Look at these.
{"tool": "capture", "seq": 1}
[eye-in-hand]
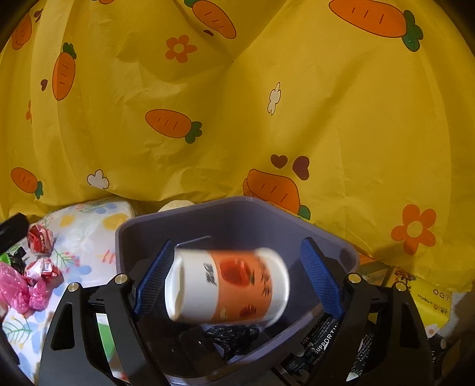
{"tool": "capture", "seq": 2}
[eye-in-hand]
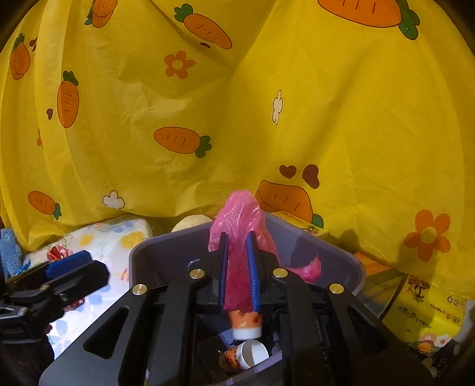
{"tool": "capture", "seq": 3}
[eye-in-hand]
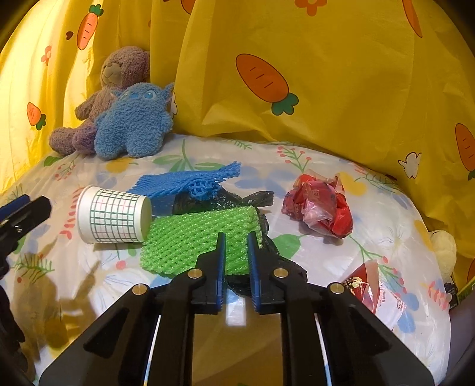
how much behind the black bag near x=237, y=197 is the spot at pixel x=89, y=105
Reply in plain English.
The depth gap between the black bag near x=237, y=197 and the farther spot at pixel x=89, y=105 is 20.3 cm.
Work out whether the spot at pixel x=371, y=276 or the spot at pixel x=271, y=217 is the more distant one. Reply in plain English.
Between the spot at pixel x=371, y=276 and the spot at pixel x=271, y=217, the one lying at greater depth is the spot at pixel x=271, y=217.
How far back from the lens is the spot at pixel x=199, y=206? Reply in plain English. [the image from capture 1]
The distance from the camera to the spot at pixel x=199, y=206 comes out to 28.9 cm.
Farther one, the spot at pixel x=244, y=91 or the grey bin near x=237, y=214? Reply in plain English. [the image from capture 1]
Between the spot at pixel x=244, y=91 and the grey bin near x=237, y=214, the one lying at greater depth is the spot at pixel x=244, y=91.
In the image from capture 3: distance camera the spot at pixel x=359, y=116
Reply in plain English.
The distance between the lens and the spot at pixel x=359, y=116 is 24.7 cm.
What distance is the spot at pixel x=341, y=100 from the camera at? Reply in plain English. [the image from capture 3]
Seen from the camera, the spot at pixel x=341, y=100 lies at a depth of 25.7 cm.
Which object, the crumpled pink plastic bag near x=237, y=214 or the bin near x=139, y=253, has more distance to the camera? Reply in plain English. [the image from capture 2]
Of the crumpled pink plastic bag near x=237, y=214 and the bin near x=139, y=253, the one with the larger depth is the bin.
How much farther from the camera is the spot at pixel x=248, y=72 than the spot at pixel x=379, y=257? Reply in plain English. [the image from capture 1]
Taking the spot at pixel x=379, y=257 as the reference, the spot at pixel x=248, y=72 is farther away by 15.5 cm.
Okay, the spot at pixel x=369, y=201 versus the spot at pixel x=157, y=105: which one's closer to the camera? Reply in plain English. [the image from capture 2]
Of the two, the spot at pixel x=369, y=201 and the spot at pixel x=157, y=105, the one nearest the camera is the spot at pixel x=369, y=201.
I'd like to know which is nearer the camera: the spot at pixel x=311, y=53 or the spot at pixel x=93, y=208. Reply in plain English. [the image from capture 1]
In the comparison between the spot at pixel x=311, y=53 and the spot at pixel x=93, y=208, the closer to the camera is the spot at pixel x=311, y=53.
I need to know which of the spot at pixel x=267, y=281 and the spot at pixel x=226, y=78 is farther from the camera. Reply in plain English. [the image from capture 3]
Of the spot at pixel x=267, y=281 and the spot at pixel x=226, y=78, the camera is farther from the spot at pixel x=226, y=78.
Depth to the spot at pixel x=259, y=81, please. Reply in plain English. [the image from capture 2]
The depth at the spot at pixel x=259, y=81 is 36.2 cm.
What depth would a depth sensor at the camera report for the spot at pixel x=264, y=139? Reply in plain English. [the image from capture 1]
Seen from the camera, the spot at pixel x=264, y=139 lies at a depth of 37.8 cm.
